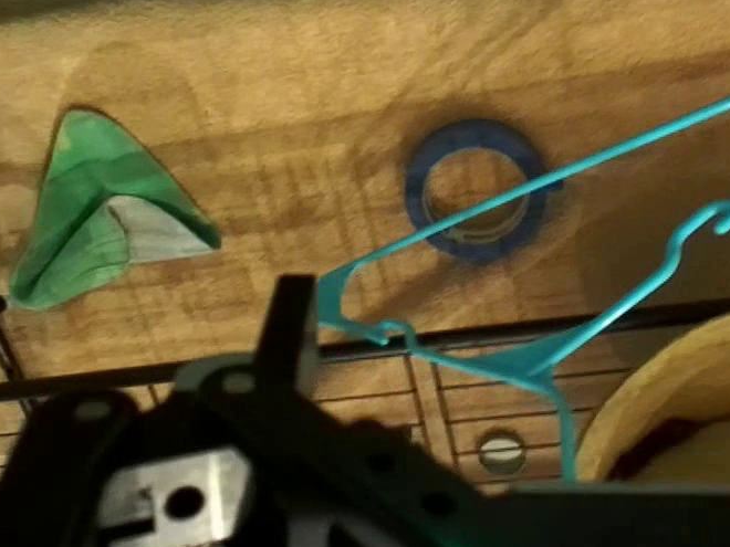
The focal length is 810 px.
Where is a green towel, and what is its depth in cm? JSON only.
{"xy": [118, 218], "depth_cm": 66.1}
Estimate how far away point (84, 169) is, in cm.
65.3
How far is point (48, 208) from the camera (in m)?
0.659
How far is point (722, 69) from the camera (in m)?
0.578
